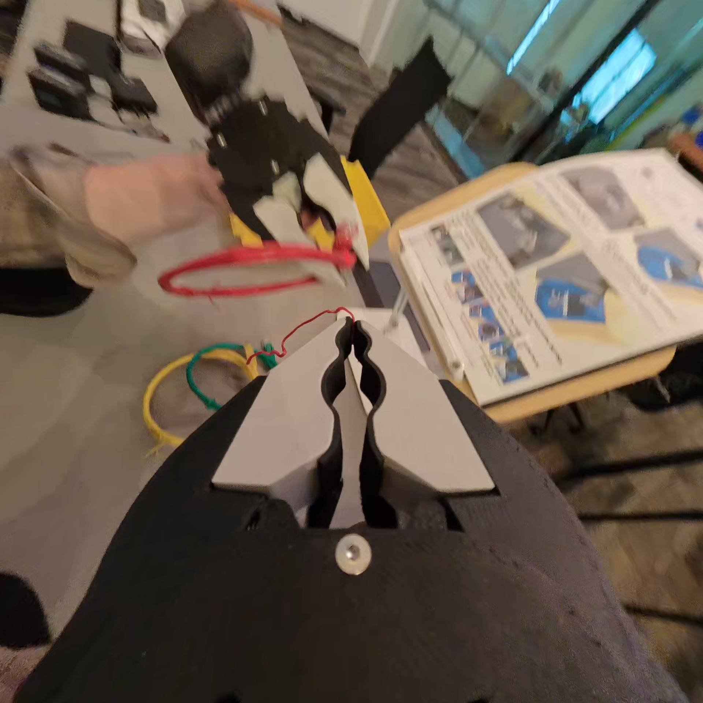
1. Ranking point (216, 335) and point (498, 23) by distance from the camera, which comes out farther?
Given point (216, 335) and point (498, 23), the farther one from the lens is point (498, 23).
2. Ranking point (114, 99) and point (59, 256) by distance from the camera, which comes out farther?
Given point (114, 99) and point (59, 256), the farther one from the lens is point (114, 99).
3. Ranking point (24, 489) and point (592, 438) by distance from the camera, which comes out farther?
Given point (24, 489) and point (592, 438), the farther one from the lens is point (592, 438).
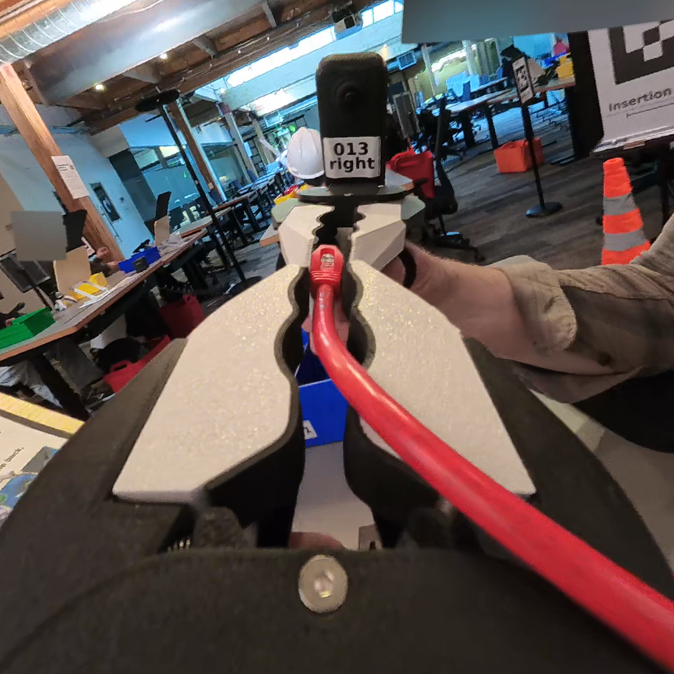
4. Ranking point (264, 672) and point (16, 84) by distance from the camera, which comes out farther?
Given point (264, 672) and point (16, 84), the farther one from the lens is point (16, 84).
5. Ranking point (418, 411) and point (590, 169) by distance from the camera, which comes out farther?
Given point (418, 411) and point (590, 169), the farther one from the lens is point (590, 169).
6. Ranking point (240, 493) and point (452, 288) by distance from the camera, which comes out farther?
Given point (240, 493) and point (452, 288), the farther one from the lens is point (452, 288).
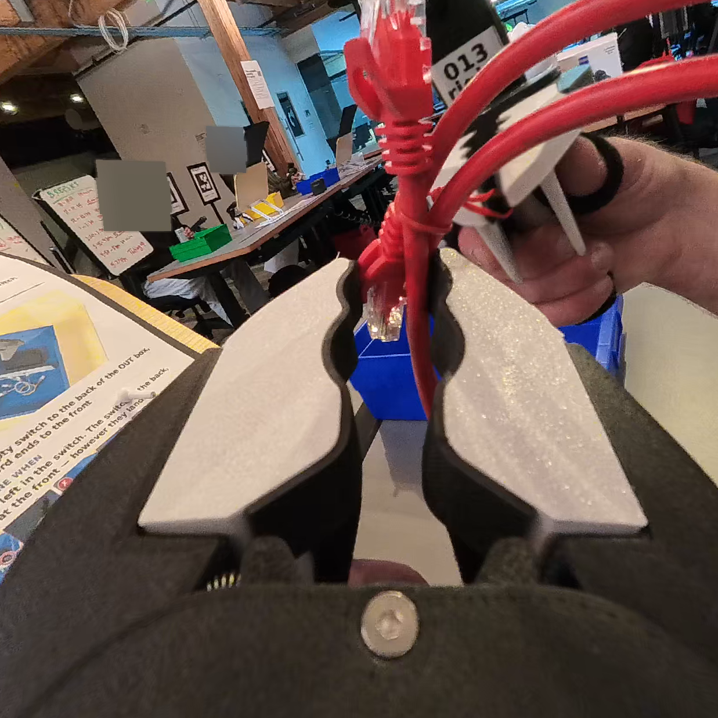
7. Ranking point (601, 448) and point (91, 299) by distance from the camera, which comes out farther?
Given point (601, 448) and point (91, 299), the farther one from the lens is point (91, 299).
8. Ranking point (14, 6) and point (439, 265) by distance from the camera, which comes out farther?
Given point (14, 6) and point (439, 265), the farther one from the lens is point (14, 6).
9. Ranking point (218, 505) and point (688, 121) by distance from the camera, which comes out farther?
Given point (218, 505) and point (688, 121), the farther one from the lens is point (688, 121).
